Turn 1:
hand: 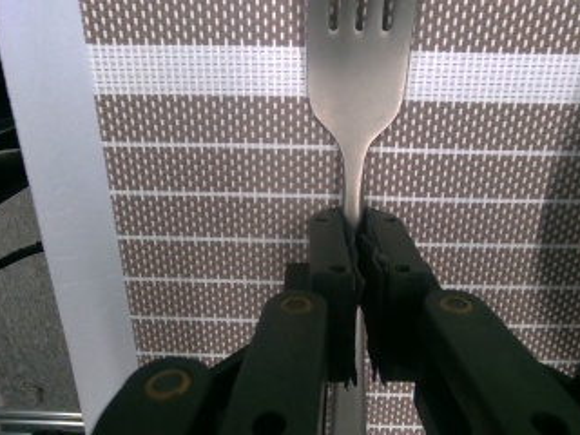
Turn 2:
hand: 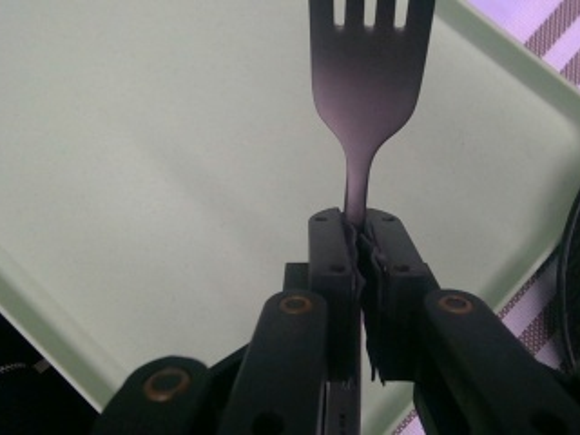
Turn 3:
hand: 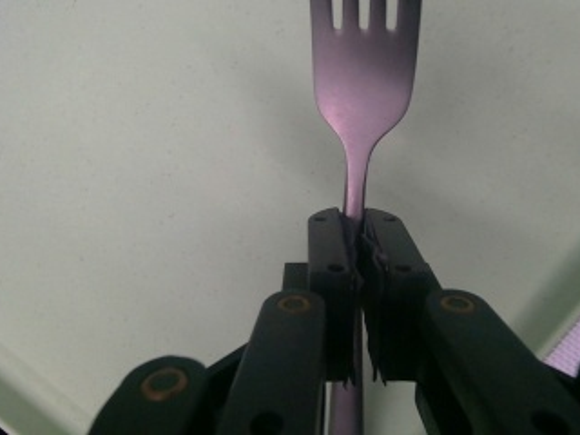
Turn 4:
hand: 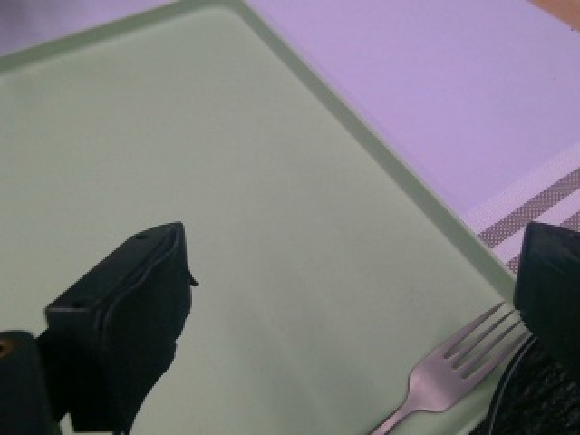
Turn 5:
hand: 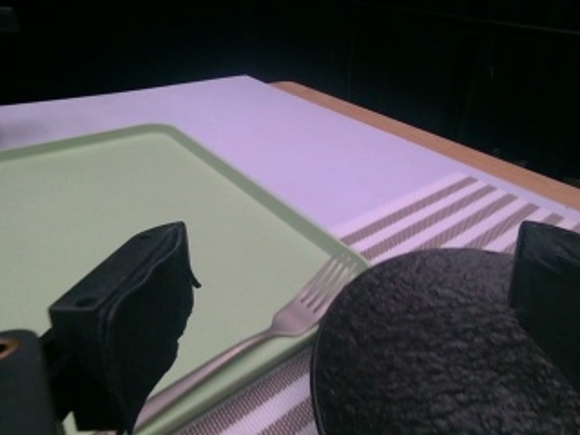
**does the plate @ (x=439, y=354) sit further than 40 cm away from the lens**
no

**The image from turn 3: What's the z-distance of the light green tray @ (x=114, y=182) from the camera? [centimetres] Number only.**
15.7

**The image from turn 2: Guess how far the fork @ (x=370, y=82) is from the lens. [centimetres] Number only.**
9.3

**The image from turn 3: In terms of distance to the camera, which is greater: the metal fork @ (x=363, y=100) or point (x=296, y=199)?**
point (x=296, y=199)

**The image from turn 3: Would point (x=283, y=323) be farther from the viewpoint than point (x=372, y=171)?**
no

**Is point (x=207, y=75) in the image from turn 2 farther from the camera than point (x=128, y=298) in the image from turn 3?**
yes

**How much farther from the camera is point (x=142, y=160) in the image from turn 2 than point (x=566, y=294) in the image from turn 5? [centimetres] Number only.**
14.4

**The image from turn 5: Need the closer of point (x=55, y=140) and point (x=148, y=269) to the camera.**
point (x=148, y=269)

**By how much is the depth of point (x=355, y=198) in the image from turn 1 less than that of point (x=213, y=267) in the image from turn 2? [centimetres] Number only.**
11.0

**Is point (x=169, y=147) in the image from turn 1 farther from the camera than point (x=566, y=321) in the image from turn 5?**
yes

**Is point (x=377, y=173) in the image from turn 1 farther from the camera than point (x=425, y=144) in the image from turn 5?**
no

